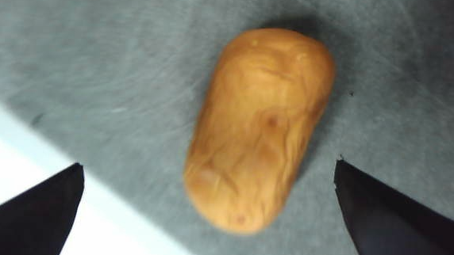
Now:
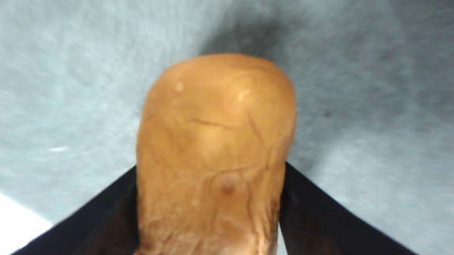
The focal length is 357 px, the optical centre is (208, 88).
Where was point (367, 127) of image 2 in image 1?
[383, 107]
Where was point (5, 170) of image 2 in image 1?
[67, 127]
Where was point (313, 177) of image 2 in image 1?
[336, 149]
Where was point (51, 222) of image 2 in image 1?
[98, 178]
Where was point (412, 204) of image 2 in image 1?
[420, 180]
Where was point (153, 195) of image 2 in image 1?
[219, 113]
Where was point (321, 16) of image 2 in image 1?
[350, 11]
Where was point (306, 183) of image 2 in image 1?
on the gripper
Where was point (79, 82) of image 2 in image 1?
[146, 53]
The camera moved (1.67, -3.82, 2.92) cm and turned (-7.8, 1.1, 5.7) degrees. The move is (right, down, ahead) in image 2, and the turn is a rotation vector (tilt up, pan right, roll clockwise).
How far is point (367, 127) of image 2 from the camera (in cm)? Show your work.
In image 1: (383, 107)
Lens distortion: small
Without the rotation = (383, 107) rotated by (7.8, -1.1, -5.7) degrees = (374, 41)
Disparity in y = 41 - 127 = -86 px
Pixels from centre = 41 - 88 = -47 px
Depth = (focal length * move down - pixels from centre * move ahead) / disparity = (357 * (-3.82) - (-47) * 2.92) / (-86) = (-1363.74 - (-137.24)) / (-86) = -1226.5 / (-86) = 14.3 cm
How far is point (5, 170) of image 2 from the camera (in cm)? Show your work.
In image 1: (67, 127)
Lens distortion: small
Without the rotation = (67, 127) rotated by (7.8, -1.1, -5.7) degrees = (62, 93)
Disparity in y = 93 - 170 = -77 px
Pixels from centre = 93 - 88 = 5 px
Depth = (focal length * move down - pixels from centre * move ahead) / disparity = (357 * (-3.82) - 5 * 2.92) / (-77) = (-1363.74 - 14.6) / (-77) = -1378.34 / (-77) = 17.9 cm
